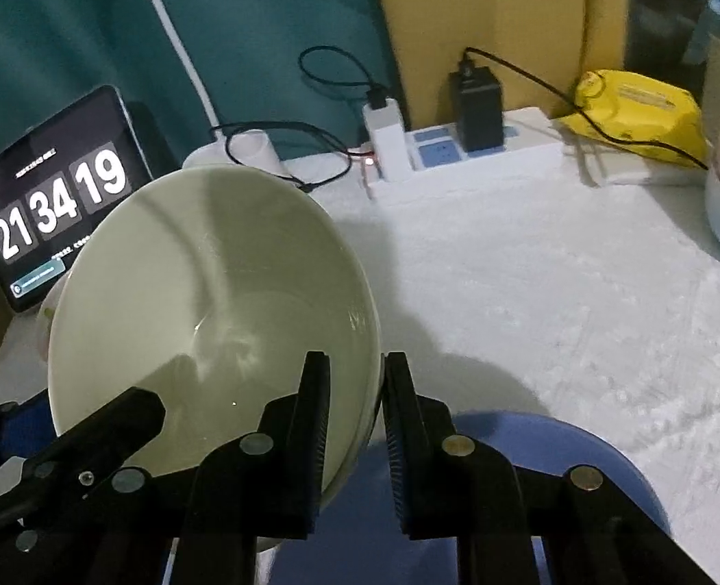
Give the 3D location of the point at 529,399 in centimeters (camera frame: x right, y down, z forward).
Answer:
(10.5, 6.9, 24.4)

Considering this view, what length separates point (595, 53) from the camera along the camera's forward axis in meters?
0.304

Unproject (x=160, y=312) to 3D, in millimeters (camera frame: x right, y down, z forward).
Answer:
(-80, 9, 157)

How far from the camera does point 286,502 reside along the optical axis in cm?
6.9

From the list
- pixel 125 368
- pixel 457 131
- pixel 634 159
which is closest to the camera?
pixel 125 368

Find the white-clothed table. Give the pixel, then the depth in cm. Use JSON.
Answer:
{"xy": [564, 297], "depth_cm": 27.7}

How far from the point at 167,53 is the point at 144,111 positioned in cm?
10.4

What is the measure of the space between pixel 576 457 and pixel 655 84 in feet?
1.124

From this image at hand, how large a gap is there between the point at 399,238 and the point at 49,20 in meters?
0.432

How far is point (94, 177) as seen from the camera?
14.15 inches

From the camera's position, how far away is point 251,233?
0.472ft

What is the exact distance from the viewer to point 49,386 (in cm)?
11.2

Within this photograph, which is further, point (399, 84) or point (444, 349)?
point (399, 84)

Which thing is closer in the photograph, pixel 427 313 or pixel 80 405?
pixel 80 405

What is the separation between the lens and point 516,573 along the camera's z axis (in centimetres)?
5.1

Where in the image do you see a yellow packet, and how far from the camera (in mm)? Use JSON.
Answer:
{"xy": [638, 106], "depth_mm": 281}

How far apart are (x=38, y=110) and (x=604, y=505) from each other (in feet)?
1.775

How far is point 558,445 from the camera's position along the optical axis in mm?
155

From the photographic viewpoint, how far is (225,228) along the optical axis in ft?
0.473
